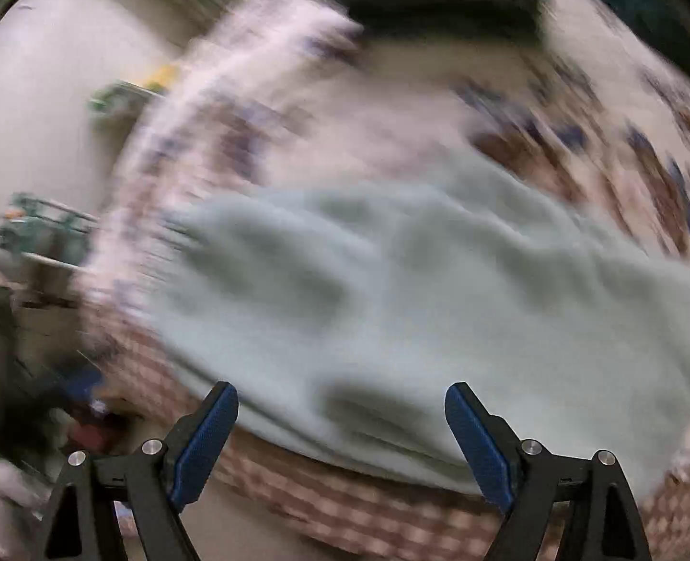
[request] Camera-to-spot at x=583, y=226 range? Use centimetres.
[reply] 21.5
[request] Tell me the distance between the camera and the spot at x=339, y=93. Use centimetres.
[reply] 37.1
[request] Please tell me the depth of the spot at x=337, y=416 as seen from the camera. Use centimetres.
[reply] 22.5
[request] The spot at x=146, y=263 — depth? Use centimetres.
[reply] 43.5
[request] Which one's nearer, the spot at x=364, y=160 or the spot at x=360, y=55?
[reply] spot at x=364, y=160
